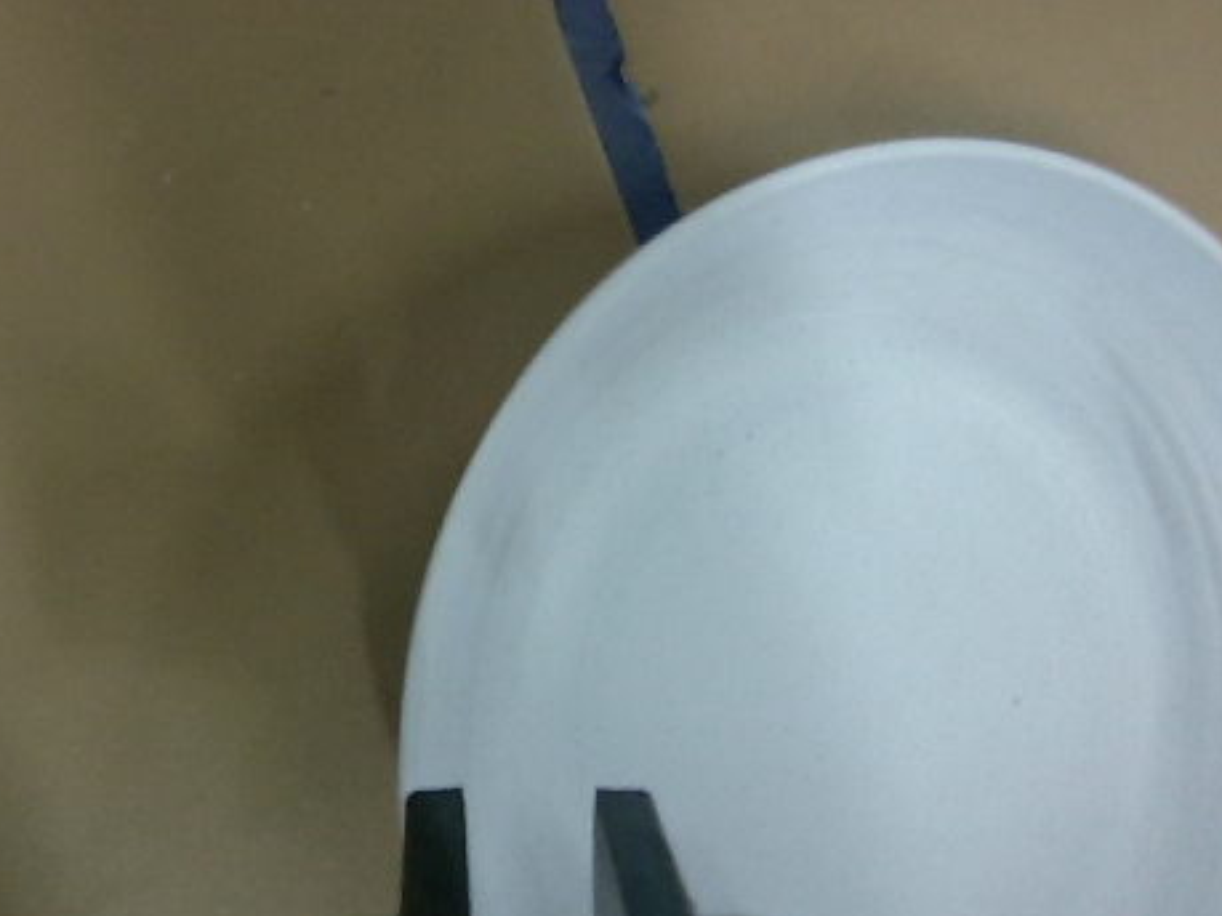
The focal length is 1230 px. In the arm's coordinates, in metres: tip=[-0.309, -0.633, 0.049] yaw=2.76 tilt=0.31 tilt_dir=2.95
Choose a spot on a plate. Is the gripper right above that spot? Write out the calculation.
Plate: at (861, 541)
Going straight down, the gripper lands at: (431, 768)
Gap right in the picture ≈ 0.088 m
Gap up in the picture ≈ 0.031 m
Picture right, in the arm's axes = (cos(yaw), sin(yaw)) = (cos(2.76), sin(2.76)) = (-0.928, 0.372)
Picture up, in the arm's axes = (-sin(yaw), cos(yaw)) = (-0.372, -0.928)
Move = gap right × picture right + gap up × picture up = 0.088 × (-0.928, 0.372) + 0.031 × (-0.372, -0.928) = (-0.093, 0.004) m
Target = tip + move = (-0.309, -0.633) + (-0.093, 0.004) = (-0.402, -0.629) m
Length of the move = √((-0.093)² + 0.004²) = 0.093 m
Lined up (within 0.02 m)? 0.093 ≥ 0.02, so no
